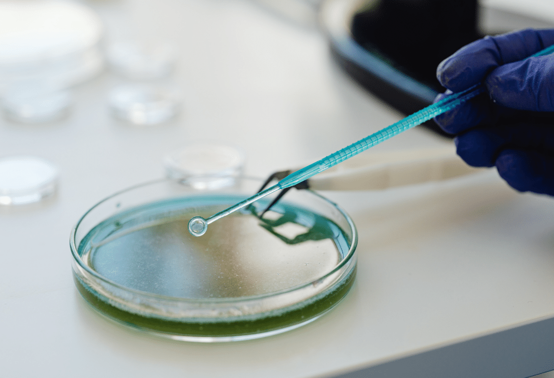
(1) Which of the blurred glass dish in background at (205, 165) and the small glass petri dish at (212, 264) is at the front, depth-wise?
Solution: the small glass petri dish
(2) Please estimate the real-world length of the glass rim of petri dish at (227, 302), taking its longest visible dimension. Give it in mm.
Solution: approx. 83 mm
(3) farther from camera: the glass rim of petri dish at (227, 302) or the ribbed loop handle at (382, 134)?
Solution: the ribbed loop handle
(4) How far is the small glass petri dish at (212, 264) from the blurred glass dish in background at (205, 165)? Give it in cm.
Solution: approx. 10.1 cm
